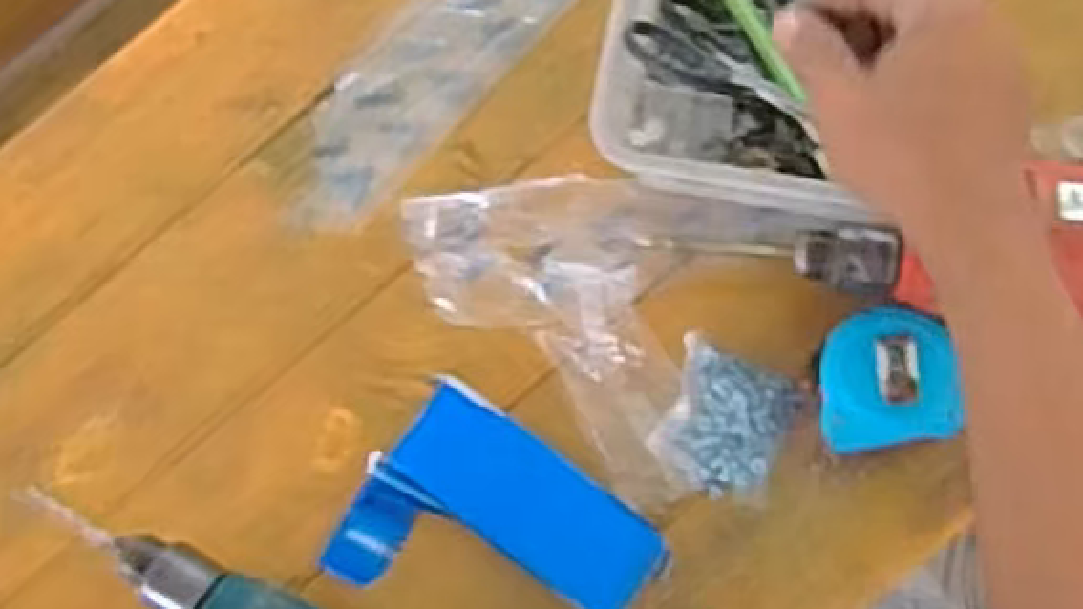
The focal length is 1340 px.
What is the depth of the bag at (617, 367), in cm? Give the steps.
Endpoints: (407, 247), (777, 250)
True size ≈ 18.1 cm
Size in the image = √((777 - 407)² + (250 - 247)²) = 370 px
Distance = focal length · true size / size in the image = 1340 · 18.1 / 370 = 65.6 cm
